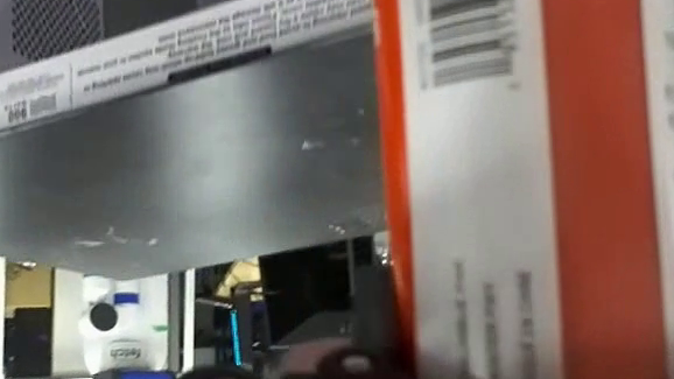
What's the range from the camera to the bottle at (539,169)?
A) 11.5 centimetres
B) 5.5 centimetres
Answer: A) 11.5 centimetres
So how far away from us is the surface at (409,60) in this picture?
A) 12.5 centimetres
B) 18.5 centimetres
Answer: A) 12.5 centimetres
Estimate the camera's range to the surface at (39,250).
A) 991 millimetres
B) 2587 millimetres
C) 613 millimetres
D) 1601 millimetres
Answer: C) 613 millimetres
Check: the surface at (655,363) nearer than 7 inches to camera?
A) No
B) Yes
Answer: B) Yes
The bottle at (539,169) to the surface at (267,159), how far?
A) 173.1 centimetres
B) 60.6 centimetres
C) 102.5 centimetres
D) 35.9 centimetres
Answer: D) 35.9 centimetres
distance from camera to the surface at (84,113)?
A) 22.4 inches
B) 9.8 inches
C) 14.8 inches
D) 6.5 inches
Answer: C) 14.8 inches
